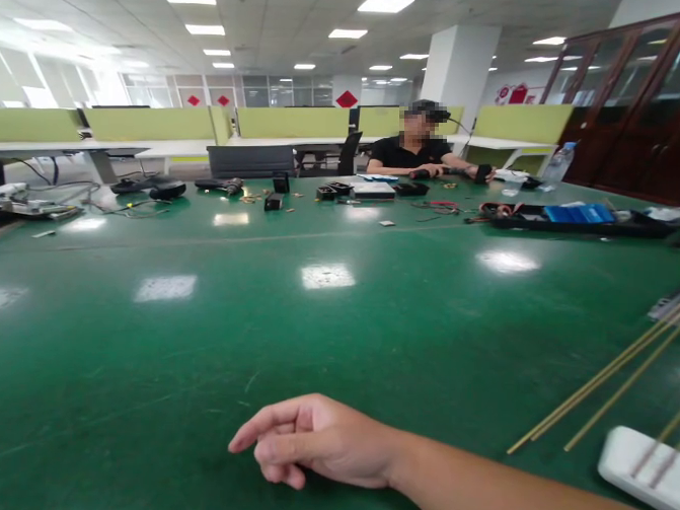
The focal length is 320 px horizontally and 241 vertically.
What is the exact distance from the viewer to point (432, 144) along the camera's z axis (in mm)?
1739

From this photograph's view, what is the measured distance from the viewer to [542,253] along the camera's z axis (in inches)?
29.91

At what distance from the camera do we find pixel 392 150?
1.836m

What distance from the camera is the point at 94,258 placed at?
0.661 metres

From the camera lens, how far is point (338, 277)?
2.055 feet

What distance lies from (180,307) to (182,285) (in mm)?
79

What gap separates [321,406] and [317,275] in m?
0.375

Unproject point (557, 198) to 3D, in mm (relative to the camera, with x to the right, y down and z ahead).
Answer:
(844, -296, 1323)

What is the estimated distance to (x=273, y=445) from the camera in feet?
0.721

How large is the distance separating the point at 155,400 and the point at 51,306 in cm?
33.6

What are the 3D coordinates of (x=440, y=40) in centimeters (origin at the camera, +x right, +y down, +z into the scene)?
(149.2, -432.8, 494.8)

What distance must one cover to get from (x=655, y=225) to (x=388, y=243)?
2.397ft

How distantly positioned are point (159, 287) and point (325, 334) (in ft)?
1.103

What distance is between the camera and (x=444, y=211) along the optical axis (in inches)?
41.52

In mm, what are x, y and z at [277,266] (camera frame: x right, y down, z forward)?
(-136, 32, 663)

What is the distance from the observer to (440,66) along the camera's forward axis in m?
5.322

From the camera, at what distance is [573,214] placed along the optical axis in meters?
0.927
